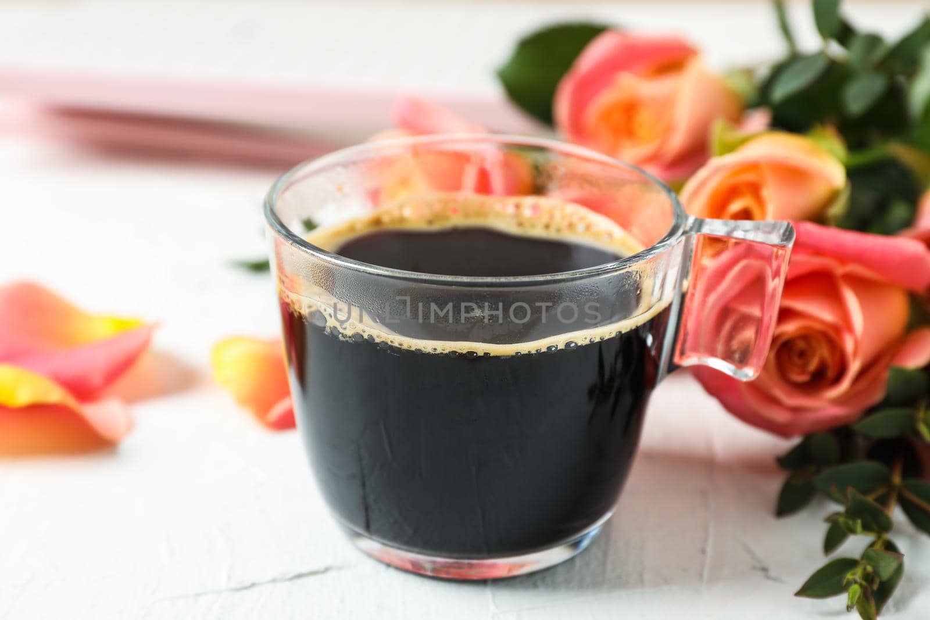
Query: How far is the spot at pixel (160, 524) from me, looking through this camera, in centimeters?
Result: Maybe 32.9cm.
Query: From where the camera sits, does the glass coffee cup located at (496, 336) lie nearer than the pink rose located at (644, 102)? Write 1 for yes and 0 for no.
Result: 1
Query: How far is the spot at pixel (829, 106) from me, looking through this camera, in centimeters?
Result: The spot at pixel (829, 106) sits about 40.5cm away.
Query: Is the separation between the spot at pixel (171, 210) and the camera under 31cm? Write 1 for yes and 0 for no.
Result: 0
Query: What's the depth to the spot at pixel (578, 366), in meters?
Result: About 0.294m.
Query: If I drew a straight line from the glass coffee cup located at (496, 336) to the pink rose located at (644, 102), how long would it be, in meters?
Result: Approximately 0.151m.
